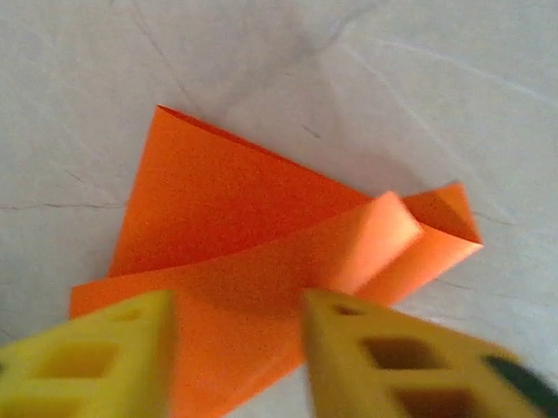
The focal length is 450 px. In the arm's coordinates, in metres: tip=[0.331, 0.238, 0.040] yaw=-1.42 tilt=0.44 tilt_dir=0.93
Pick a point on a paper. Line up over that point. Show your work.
Paper: at (232, 226)
Spot straight below the gripper: (260, 278)
Offset right in the picture ≈ -0.009 m
Offset up in the picture ≈ 0.012 m
Picture right, in the arm's axes = (cos(yaw), sin(yaw)) = (cos(-1.42), sin(-1.42)) = (0.150, -0.989)
Picture up, in the arm's axes = (-sin(yaw), cos(yaw)) = (0.989, 0.150)
Move = offset right × picture right + offset up × picture up = -0.009 × (0.150, -0.989) + 0.012 × (0.989, 0.150) = (0.011, 0.011) m
New position = tip + move = (0.331, 0.238) + (0.011, 0.011) = (0.342, 0.249) m
Length of the move = √(0.011² + 0.011²) = 0.016 m
Lined up already (within 0.02 m)? 0.016 < 0.02, so yes
